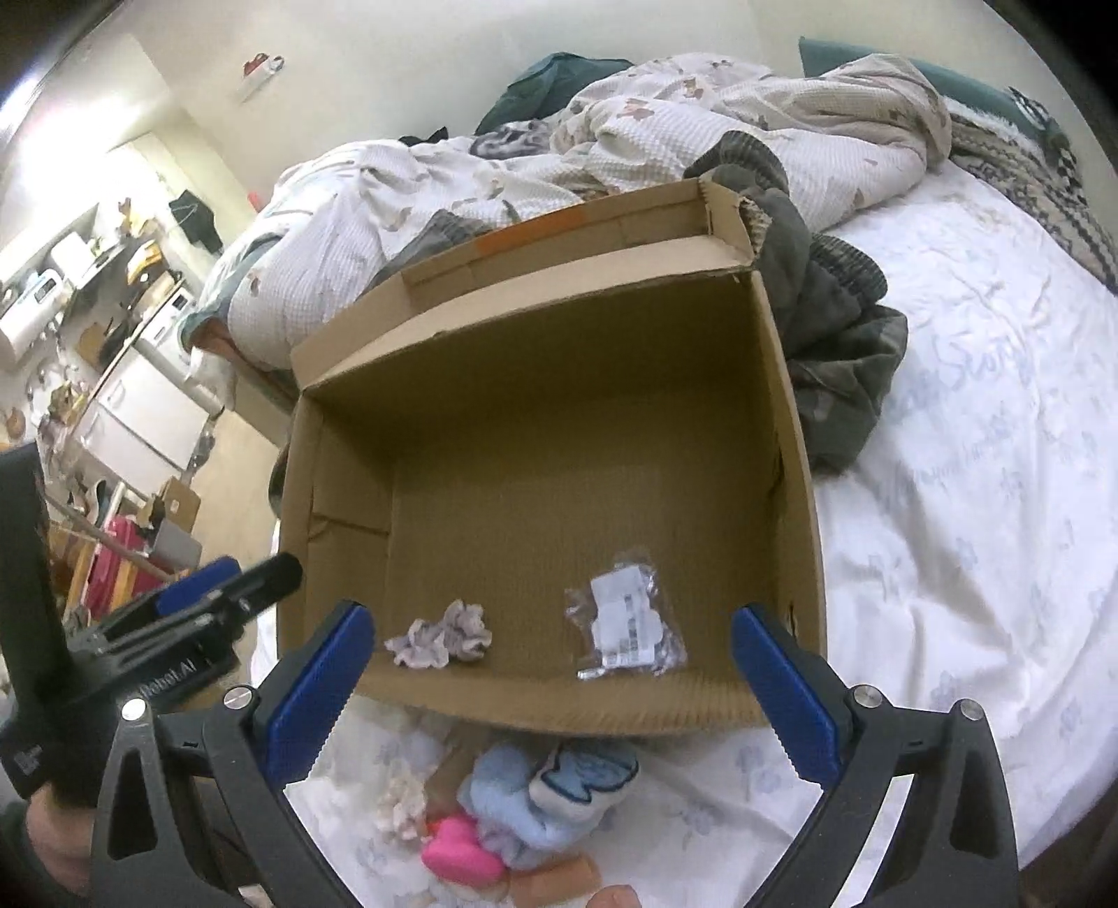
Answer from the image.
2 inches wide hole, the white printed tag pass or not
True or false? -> true
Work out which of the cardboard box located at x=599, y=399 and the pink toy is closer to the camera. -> the pink toy
